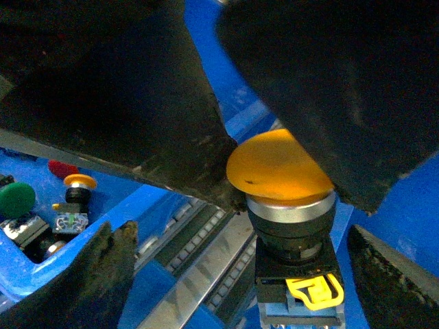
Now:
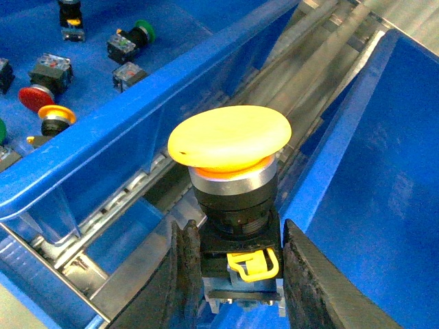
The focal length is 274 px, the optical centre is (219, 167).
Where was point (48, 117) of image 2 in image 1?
[72, 185]
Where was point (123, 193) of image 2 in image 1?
[136, 257]
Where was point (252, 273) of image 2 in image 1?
moved
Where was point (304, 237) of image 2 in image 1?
on the gripper
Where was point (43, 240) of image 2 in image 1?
hidden
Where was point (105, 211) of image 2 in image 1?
hidden
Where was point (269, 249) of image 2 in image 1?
moved
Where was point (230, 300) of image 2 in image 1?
moved
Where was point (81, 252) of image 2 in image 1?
hidden
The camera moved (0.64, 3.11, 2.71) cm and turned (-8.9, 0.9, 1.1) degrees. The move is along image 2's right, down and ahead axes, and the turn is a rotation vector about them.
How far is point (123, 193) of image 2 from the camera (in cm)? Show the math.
Match in image 1: (136, 257)
Lens distortion: small
With the camera's turn undone = (136, 257) rotated by (8.9, -0.9, -1.1) degrees = (136, 214)
Parallax in y = 214 − 193 = 21 px
Pixels from centre = 214 − 167 = 47 px
Depth = (focal length × move down − pixels from centre × move ahead) ÷ parallax = (274 × 3.11 − 47 × 2.71) ÷ 21 = (852.14 − 127.37) ÷ 21 = 724.77 ÷ 21 = 34.5 cm
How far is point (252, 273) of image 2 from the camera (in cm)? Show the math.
Match in image 1: it moved, so can't triangulate
Estimated depth ≈ 8.5 cm
